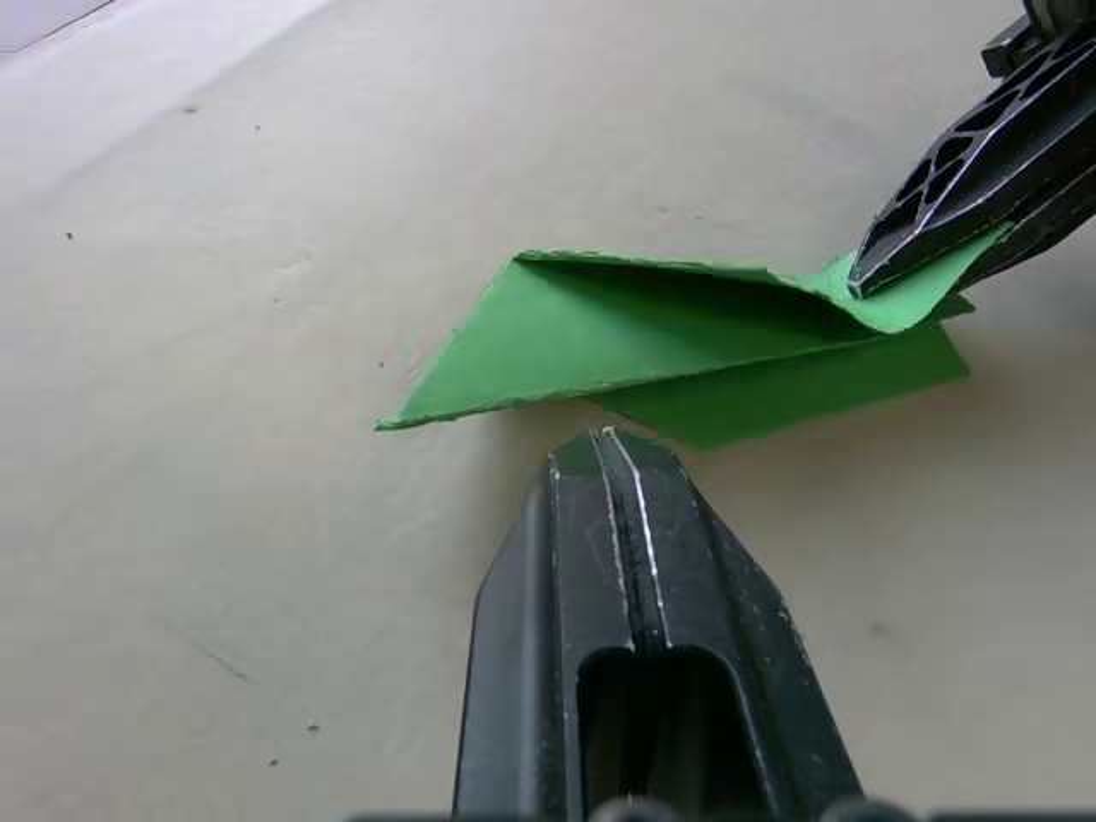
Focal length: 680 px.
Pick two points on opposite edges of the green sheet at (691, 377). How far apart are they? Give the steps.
Physical size ~ 3.8 cm
Edges: (686, 262), (694, 442)
Size in the image = sqrt((694 - 686)**2 + (442 - 262)**2) = 180 px
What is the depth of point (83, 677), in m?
0.109
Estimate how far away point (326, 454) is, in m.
0.135
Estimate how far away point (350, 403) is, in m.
0.141
